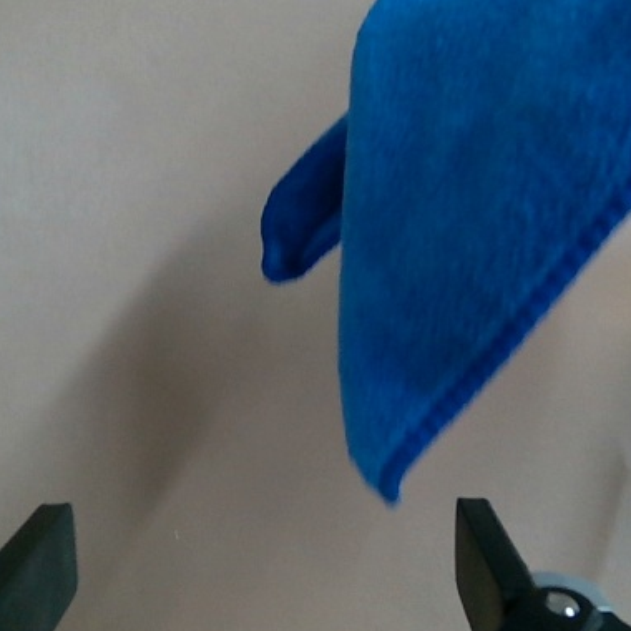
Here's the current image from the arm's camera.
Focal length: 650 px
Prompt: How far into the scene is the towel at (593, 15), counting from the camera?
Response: About 11.8 cm.

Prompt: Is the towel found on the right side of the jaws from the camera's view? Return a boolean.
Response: True

